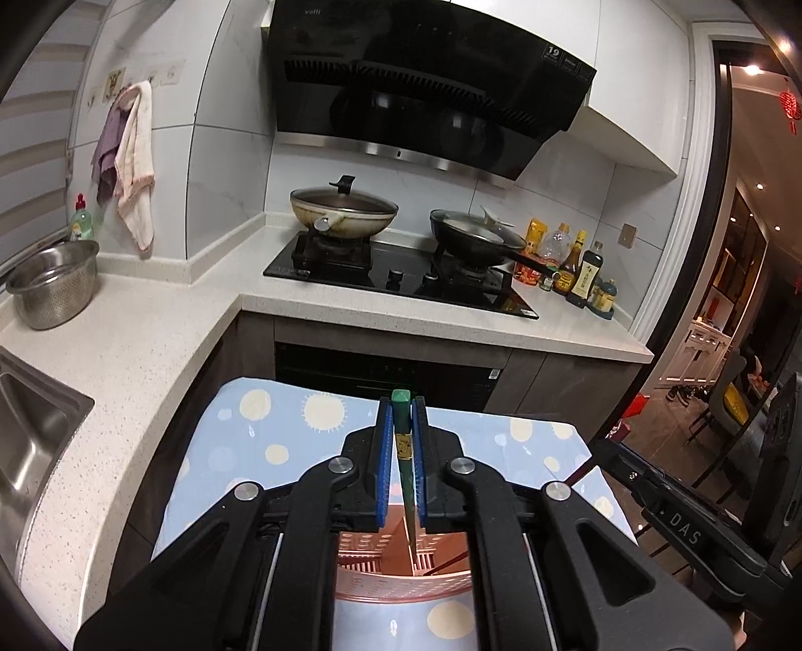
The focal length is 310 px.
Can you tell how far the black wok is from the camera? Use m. 0.818 m
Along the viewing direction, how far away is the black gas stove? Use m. 0.864 m
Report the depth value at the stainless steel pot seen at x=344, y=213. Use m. 0.730 m
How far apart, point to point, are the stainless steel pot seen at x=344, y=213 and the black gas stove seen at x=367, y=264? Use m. 0.179 m
